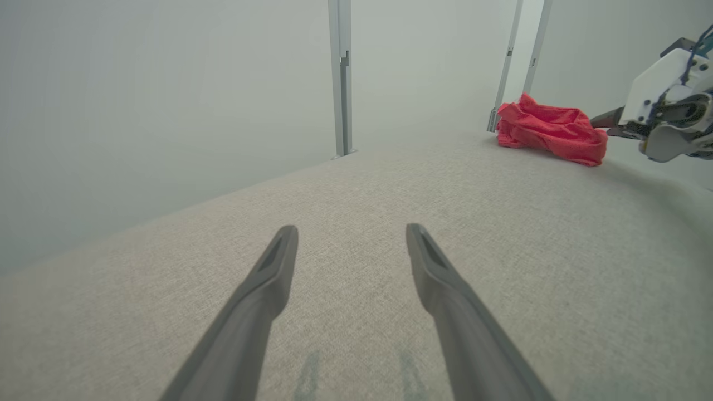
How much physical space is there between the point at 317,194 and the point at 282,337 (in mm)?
172

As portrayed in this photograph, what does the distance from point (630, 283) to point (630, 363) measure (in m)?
0.07

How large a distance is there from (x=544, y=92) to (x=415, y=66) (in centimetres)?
68.2

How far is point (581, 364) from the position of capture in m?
0.14

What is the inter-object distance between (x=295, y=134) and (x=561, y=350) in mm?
645

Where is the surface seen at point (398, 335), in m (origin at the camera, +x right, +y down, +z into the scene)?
(0.023, 0.067, 0.150)

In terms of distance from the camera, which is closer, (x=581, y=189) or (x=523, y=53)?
(x=581, y=189)

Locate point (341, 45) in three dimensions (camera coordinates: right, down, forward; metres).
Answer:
(-0.036, -0.410, 0.665)

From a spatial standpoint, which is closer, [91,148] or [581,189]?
[581,189]

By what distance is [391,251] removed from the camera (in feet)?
0.68

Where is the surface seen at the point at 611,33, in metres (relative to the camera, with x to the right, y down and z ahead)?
(0.897, -0.634, 0.904)

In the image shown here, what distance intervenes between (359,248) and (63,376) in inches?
7.17

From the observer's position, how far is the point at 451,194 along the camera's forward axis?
288 millimetres

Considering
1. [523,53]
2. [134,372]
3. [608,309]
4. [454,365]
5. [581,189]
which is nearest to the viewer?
[454,365]

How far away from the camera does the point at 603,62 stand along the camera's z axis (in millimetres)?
950

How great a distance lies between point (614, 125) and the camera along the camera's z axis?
0.34 m

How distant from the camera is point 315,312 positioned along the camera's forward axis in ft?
0.53

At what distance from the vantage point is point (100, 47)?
39.1 cm

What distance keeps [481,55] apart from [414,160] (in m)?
0.96

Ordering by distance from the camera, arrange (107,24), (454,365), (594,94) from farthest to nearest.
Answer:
(594,94), (107,24), (454,365)

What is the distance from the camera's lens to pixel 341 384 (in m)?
0.13

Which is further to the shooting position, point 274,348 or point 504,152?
point 504,152

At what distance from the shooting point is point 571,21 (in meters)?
0.98
